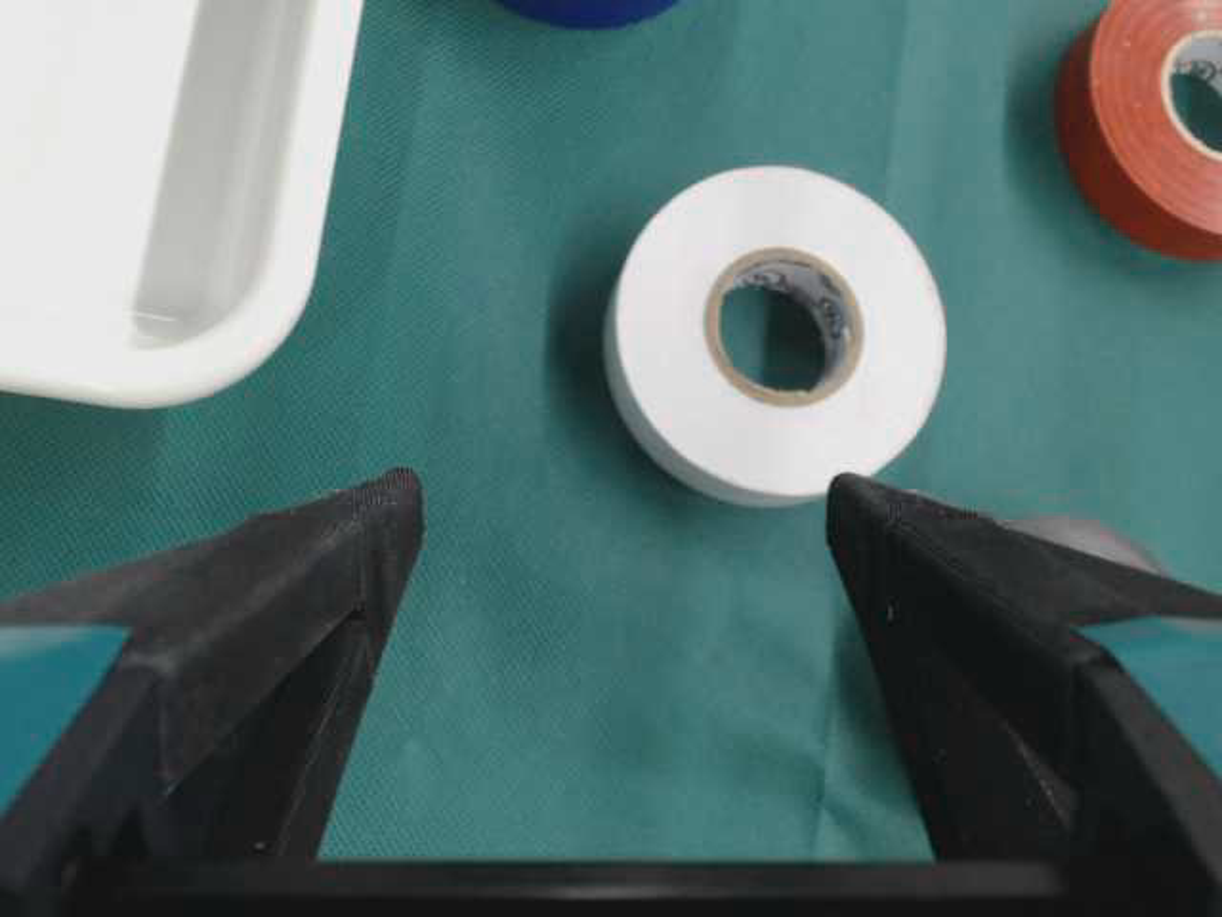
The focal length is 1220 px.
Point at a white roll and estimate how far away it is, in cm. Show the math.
Pixel: (669, 383)
Endpoints: (616, 401), (926, 266)
Size in pixels = sqrt((926 - 616)**2 + (401 - 266)**2) = 338 px
True size ~ 7.7 cm
Distance = focal length * true size / size in pixels = 1220 * 7.7 / 338 = 27.8 cm
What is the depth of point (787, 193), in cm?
27.4
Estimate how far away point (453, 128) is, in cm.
28.3
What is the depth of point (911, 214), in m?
0.298
